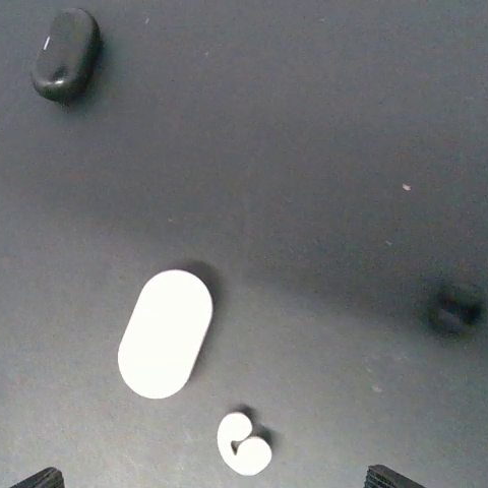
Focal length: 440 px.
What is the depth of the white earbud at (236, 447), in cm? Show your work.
Actual size ~ 2.0 cm
Edge pixels: (222, 459), (252, 436)
Size in the image = sqrt((252 - 222)**2 + (459 - 436)**2) = 38 px
Depth = focal length * actual size / size in the image = 440 * 2.0 / 38 = 23.2 cm
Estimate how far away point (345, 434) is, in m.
0.212
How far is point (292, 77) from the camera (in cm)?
26.3
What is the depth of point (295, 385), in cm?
22.3
